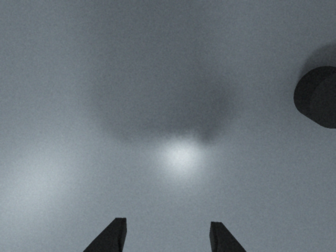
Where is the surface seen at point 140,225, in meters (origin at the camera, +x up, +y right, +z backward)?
(-0.092, -0.025, -0.218)

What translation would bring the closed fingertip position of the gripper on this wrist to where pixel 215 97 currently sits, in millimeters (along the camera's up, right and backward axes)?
(81, 34, -30)

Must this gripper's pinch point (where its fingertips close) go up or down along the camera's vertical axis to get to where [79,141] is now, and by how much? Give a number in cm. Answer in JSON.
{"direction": "up", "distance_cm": 4.8}

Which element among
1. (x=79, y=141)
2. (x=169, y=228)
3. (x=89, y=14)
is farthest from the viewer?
(x=169, y=228)

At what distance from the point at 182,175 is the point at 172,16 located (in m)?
0.121

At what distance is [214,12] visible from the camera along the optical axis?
0.501 ft

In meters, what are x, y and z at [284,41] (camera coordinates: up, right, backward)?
(0.056, 0.078, -0.158)

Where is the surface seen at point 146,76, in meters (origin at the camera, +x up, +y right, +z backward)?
(0.035, -0.015, -0.168)

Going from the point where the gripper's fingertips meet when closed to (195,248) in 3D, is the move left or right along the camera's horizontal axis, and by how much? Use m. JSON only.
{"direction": "right", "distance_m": 0.026}

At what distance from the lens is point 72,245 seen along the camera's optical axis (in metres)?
0.229

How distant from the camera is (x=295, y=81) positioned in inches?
6.59

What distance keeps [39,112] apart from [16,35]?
0.055 meters

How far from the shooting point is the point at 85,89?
0.173 m

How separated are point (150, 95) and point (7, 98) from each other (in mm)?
107

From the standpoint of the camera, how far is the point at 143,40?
0.160 m

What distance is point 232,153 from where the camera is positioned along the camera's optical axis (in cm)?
18.9

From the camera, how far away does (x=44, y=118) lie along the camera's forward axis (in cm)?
18.2

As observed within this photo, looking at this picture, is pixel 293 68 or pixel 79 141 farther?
pixel 79 141

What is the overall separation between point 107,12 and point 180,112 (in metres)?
0.083

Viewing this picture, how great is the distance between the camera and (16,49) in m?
0.164

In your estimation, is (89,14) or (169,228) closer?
(89,14)

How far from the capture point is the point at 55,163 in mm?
196

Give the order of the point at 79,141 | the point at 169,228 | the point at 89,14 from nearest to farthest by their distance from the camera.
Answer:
the point at 89,14 < the point at 79,141 < the point at 169,228

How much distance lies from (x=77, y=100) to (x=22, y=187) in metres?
0.098

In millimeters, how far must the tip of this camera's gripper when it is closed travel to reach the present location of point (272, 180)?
104
